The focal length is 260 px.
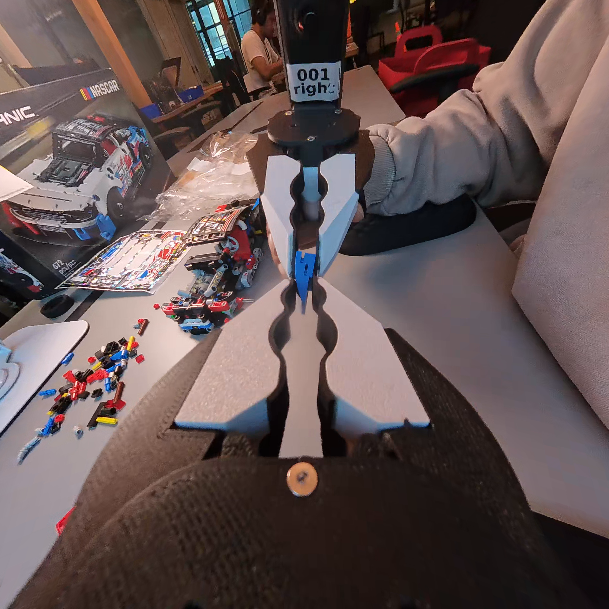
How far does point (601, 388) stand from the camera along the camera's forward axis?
0.488ft

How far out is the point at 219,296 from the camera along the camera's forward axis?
0.297 metres

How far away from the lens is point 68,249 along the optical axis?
47.1 centimetres

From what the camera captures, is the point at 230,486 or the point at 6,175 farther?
the point at 6,175

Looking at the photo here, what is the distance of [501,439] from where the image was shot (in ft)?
0.537

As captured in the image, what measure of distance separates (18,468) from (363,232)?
42.7cm

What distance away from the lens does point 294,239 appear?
0.154 metres

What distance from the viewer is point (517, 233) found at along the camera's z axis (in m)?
0.321

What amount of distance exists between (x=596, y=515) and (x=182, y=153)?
117.8 cm

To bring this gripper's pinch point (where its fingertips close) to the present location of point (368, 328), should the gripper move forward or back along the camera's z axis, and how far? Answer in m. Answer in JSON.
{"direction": "back", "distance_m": 0.057}

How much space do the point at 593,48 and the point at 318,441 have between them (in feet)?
1.221

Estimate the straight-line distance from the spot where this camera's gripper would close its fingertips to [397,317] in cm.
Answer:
13.5

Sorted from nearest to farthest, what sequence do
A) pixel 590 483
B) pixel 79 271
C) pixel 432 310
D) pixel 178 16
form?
pixel 590 483
pixel 432 310
pixel 79 271
pixel 178 16

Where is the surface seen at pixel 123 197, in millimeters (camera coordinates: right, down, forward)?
(-395, -233, 557)

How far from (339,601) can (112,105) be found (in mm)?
784

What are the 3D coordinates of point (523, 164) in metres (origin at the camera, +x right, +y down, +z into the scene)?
(0.251, -0.160, 0.292)

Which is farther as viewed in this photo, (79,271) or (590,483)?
(79,271)

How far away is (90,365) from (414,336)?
14.62 inches

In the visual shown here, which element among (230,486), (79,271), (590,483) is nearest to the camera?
(230,486)

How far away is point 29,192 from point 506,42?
1279 millimetres

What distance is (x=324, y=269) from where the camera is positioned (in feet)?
0.502

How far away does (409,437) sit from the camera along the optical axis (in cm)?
6.2

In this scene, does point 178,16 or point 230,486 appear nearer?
point 230,486

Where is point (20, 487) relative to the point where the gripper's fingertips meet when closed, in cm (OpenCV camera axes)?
(-24.8, 17.4, 7.1)

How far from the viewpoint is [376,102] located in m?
0.728

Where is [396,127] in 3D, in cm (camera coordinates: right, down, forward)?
(10.1, -19.4, 28.1)

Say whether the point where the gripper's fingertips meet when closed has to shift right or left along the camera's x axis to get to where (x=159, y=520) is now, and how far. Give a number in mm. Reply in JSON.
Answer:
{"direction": "left", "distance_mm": 25}
